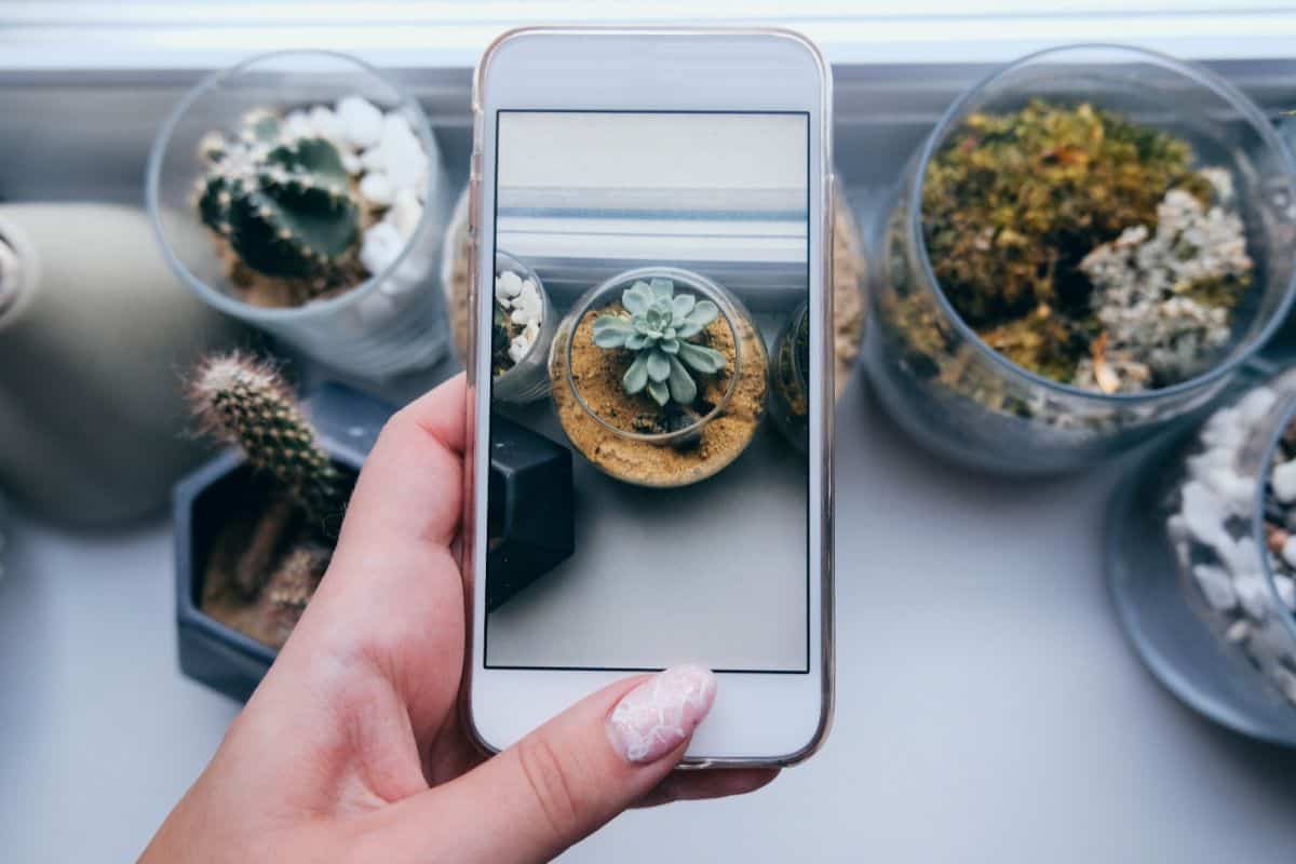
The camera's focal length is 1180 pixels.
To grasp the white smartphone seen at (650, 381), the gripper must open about 6.8 cm.
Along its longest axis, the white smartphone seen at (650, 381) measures 14.0 cm.
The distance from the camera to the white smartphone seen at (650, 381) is 21.7 cm.
